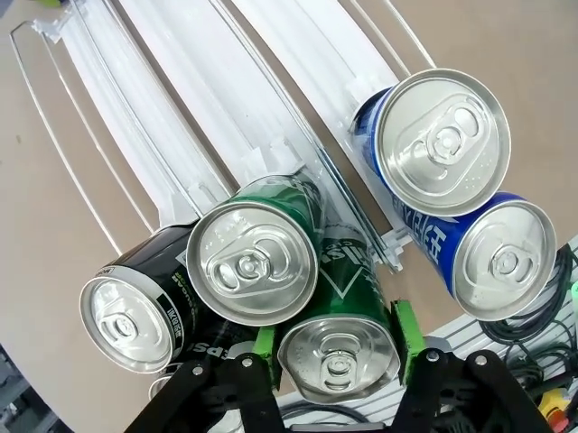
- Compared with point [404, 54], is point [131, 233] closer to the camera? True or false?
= false
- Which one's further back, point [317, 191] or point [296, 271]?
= point [317, 191]
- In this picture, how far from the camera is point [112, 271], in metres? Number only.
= 0.131
